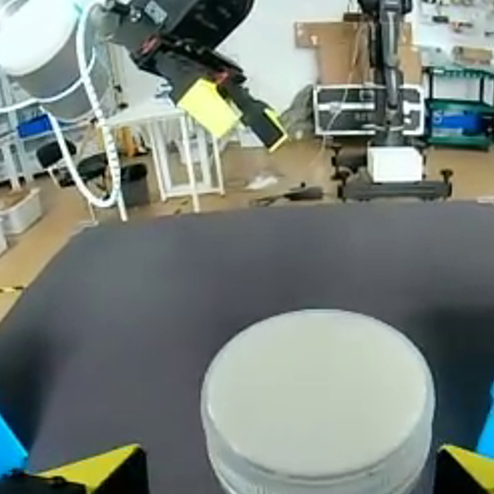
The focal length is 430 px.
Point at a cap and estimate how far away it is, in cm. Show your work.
Location: (318, 402)
Edges: (203, 424), (430, 424)
Size in the image = 430 − 203 = 227 px
Real size ≈ 3.7 cm
Distance from the camera = focal length × real size ÷ size in the image = 430 × 3.7 ÷ 227 = 7.0 cm
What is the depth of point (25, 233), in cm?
258.1
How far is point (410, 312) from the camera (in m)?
0.41
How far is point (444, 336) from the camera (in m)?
0.38
